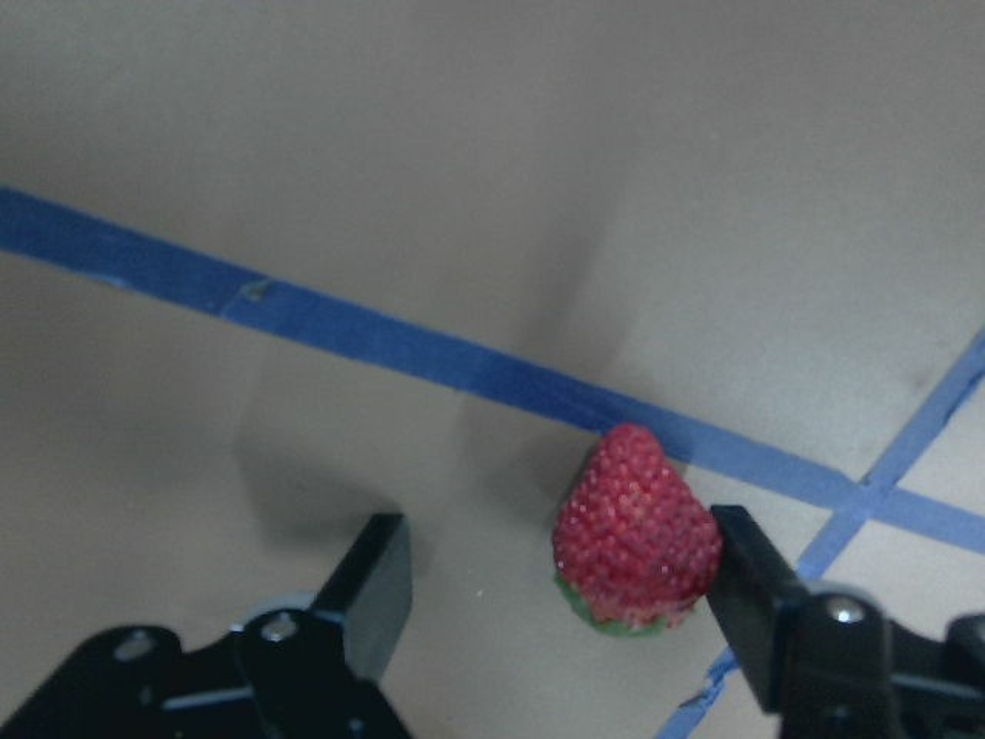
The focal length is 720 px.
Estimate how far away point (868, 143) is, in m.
0.124
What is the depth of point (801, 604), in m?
0.112
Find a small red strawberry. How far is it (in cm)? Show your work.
Pixel: (637, 542)
Edges: (582, 476), (683, 618)
Apparent size = √((683 − 582)² + (618 − 476)²) = 174 px
True size ≈ 3.2 cm
Depth = focal length × true size / apparent size = 720 × 3.2 / 174 = 13.2 cm
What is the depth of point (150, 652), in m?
0.098
